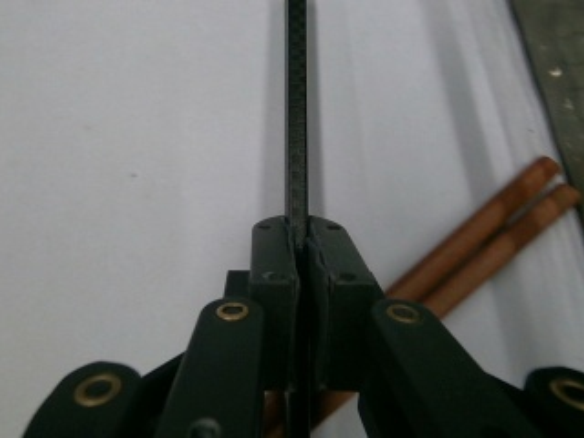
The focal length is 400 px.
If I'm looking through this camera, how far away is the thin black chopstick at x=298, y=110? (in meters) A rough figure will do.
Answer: 0.11 meters
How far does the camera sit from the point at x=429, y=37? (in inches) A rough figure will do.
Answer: 5 inches
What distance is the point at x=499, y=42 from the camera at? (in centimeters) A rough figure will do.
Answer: 14 centimeters
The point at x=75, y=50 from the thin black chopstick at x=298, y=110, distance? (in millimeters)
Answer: 77 millimeters
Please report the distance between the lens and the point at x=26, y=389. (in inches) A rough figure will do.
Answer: 4 inches
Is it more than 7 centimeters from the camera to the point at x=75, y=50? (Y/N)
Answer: Y
